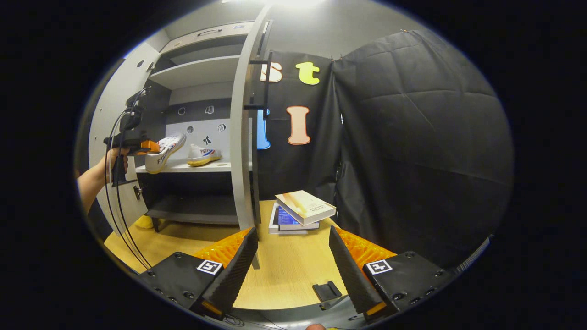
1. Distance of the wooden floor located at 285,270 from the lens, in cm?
Approximately 45.8 centimeters.
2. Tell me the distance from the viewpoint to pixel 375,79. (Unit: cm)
Approximately 52.8 centimeters.
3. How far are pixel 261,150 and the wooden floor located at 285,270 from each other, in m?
Approximately 0.782 meters.
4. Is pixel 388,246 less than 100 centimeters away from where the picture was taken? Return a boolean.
True
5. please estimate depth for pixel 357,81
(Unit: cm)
Approximately 66.8 centimeters.
